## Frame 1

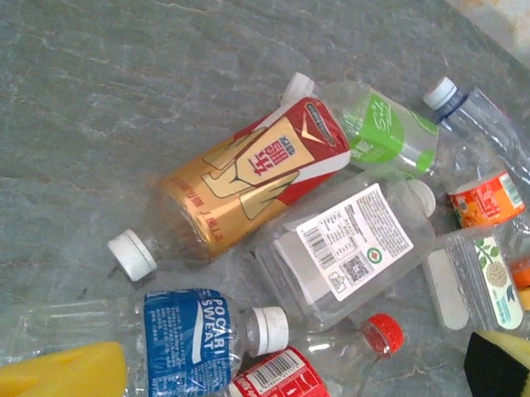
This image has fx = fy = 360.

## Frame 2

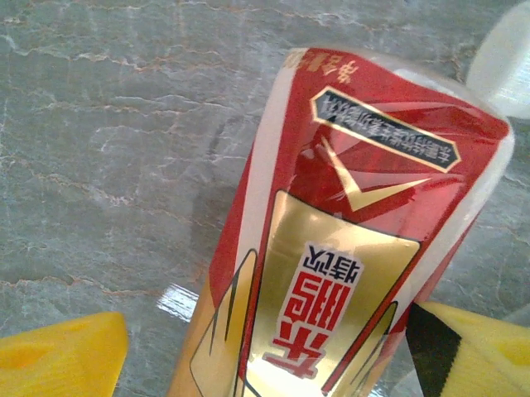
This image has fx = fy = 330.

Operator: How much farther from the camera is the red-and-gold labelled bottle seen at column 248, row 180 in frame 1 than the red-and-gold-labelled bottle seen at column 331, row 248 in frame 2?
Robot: 15.9 centimetres
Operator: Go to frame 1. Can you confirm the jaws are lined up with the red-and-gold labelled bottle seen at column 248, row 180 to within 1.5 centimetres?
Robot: no
